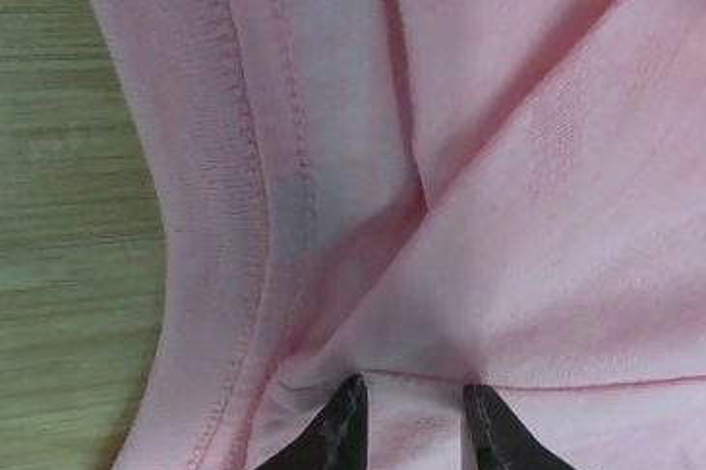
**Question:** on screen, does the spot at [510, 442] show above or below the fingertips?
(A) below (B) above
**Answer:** (A) below

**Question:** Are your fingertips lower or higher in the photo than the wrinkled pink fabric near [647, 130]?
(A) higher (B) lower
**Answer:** (B) lower

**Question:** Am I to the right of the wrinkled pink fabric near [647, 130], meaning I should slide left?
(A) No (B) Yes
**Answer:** (A) No

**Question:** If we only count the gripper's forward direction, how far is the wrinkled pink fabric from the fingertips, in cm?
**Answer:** 1.6 centimetres

